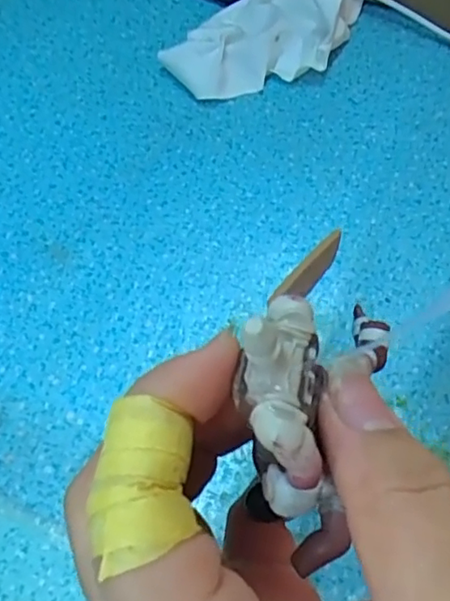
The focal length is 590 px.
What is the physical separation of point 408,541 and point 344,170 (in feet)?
0.688

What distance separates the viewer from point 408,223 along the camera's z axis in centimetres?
26.9

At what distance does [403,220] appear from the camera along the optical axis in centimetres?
27.0

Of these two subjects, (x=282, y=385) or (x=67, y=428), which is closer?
(x=282, y=385)

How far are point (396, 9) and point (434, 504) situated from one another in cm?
30.4

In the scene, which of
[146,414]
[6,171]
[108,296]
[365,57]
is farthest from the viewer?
[365,57]

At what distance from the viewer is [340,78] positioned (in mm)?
311

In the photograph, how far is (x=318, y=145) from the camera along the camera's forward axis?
29.1 cm

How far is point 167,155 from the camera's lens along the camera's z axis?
287 mm

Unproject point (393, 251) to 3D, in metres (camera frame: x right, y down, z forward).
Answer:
(0.076, -0.022, 0.263)

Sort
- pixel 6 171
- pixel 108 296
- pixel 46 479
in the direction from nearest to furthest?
pixel 46 479
pixel 108 296
pixel 6 171

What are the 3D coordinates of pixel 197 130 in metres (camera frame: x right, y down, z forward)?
(-0.014, -0.086, 0.295)

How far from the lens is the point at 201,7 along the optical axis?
0.338 m

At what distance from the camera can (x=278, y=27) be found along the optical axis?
306 millimetres

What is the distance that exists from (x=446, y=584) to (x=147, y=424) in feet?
0.188

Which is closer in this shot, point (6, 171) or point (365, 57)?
point (6, 171)

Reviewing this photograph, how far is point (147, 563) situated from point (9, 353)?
16.1cm

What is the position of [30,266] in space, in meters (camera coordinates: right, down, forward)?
(-0.084, -0.015, 0.259)

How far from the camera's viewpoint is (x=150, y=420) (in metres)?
0.112

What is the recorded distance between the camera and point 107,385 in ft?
0.773

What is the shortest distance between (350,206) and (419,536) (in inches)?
7.50

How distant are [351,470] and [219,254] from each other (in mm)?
160

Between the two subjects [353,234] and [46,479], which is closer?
[46,479]
